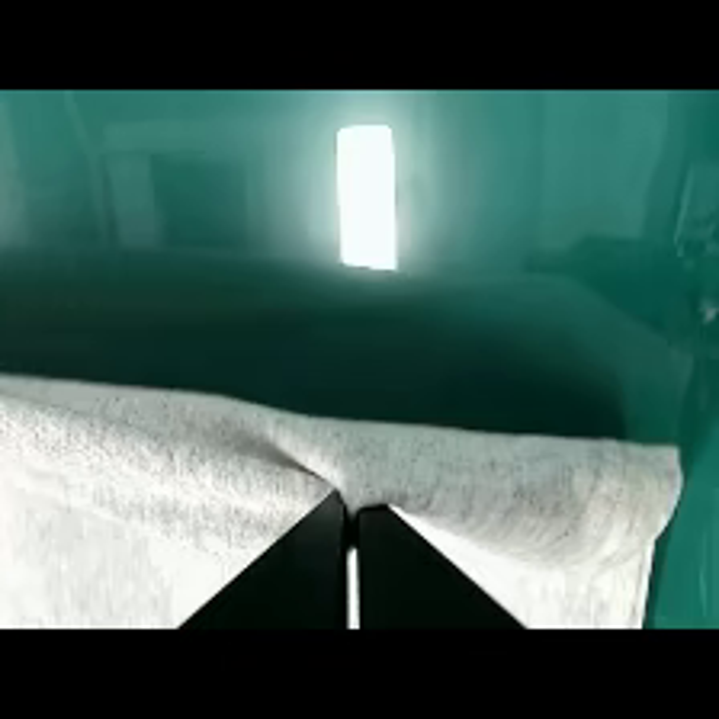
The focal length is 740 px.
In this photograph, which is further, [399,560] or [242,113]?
[242,113]

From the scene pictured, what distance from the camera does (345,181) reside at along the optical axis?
210mm

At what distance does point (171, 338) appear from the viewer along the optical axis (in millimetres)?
238

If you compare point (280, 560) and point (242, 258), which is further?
point (242, 258)

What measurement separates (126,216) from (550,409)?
0.141 m

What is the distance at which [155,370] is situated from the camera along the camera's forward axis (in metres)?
0.243

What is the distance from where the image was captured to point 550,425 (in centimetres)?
21.2

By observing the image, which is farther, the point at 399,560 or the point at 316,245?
the point at 316,245

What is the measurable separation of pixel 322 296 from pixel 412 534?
0.102m

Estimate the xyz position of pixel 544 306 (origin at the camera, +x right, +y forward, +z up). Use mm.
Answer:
(65, 205, 26)

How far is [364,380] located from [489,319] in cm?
4.1

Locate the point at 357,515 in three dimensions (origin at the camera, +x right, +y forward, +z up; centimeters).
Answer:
(0.9, 14.9, -2.4)

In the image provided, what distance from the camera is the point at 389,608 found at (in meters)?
0.110

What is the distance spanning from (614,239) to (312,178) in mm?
84

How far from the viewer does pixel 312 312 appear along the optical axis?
0.223 m

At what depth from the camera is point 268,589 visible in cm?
11.5

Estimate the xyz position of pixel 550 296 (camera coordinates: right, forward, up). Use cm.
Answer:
(6.6, 20.4, 2.8)

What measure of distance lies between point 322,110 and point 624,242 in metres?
0.090

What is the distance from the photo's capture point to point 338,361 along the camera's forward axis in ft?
0.738

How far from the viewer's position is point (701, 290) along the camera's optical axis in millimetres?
193

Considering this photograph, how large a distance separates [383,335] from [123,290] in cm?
8.6
